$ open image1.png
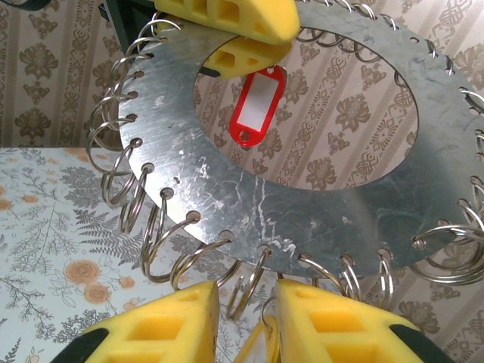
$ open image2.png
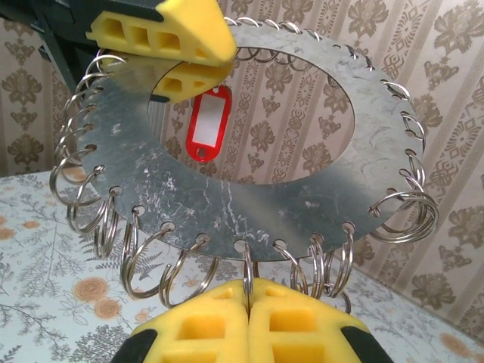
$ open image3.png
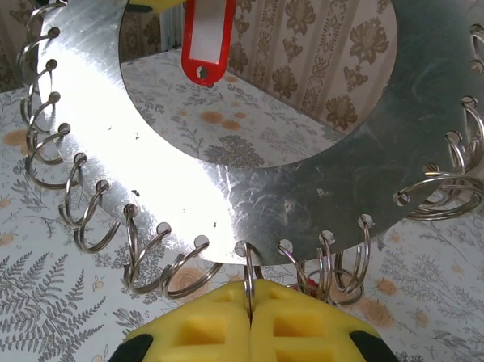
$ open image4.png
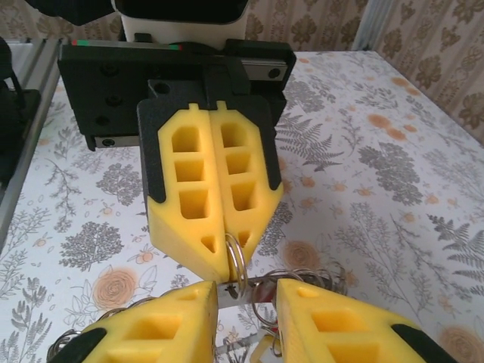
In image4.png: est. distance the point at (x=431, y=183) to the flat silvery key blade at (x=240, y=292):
425 mm
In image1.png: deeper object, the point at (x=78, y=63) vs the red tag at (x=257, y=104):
the point at (x=78, y=63)
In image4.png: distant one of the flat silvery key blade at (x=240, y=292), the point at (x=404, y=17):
the point at (x=404, y=17)
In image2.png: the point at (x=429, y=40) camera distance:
465 mm
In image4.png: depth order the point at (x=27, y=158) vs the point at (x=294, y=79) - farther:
the point at (x=294, y=79)
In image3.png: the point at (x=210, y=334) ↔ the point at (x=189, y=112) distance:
542 mm
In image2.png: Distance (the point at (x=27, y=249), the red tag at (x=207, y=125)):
395 mm
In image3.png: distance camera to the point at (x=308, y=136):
571 mm
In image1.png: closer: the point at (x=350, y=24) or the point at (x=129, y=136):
the point at (x=129, y=136)
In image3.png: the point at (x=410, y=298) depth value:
361 mm
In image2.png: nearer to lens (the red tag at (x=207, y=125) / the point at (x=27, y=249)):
the red tag at (x=207, y=125)
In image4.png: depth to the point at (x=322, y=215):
371 mm
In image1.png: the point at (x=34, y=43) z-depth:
577 mm
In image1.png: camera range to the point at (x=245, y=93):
166 mm
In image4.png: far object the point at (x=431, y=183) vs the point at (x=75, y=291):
the point at (x=431, y=183)
